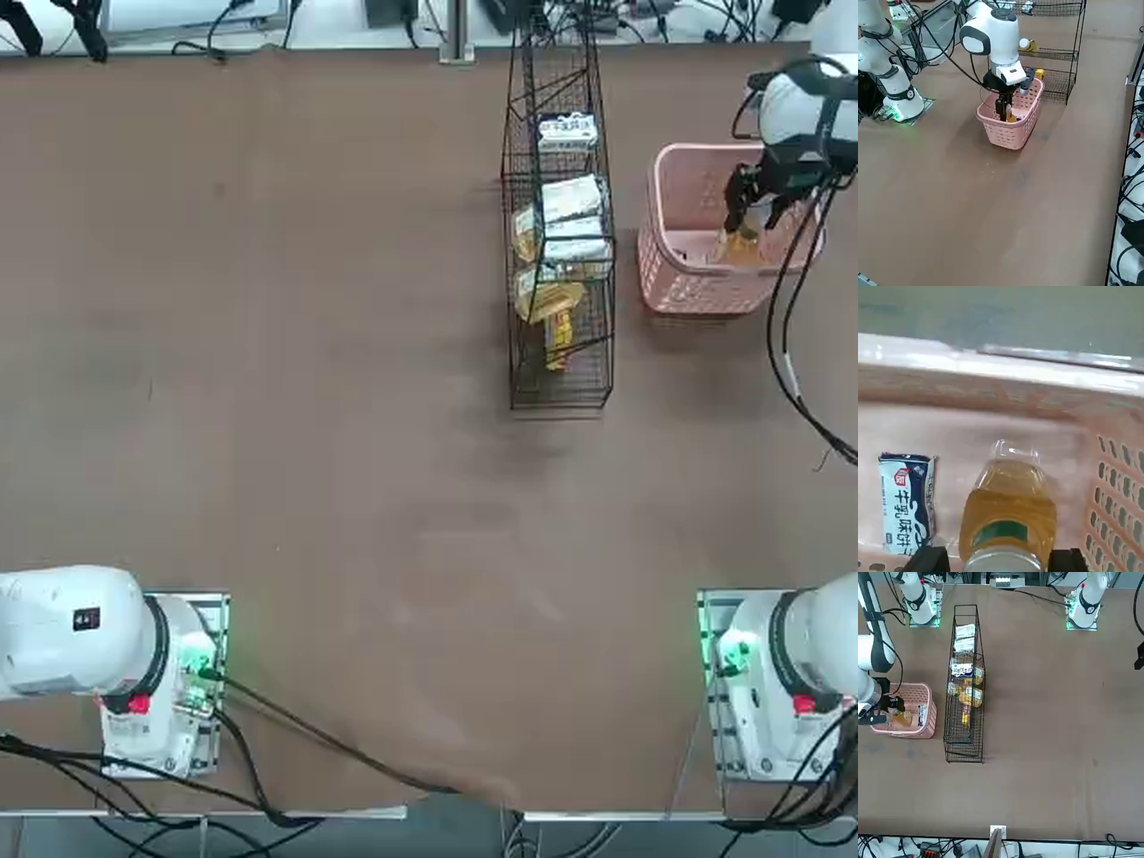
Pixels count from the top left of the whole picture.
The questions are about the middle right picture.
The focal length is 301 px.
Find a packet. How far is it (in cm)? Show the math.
Pixel: (907, 501)
Opposite edges: (904, 554), (906, 454)
Apparent span = sqrt((906 - 904)**2 + (554 - 454)**2) = 100 px
Real span ~ 8.9 cm
Distance from the camera = focal length * real span / apparent span = 301 * 8.9 / 100 = 26.8 cm
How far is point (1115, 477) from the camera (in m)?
0.22
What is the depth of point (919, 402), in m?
0.26
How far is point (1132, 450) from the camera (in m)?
0.19
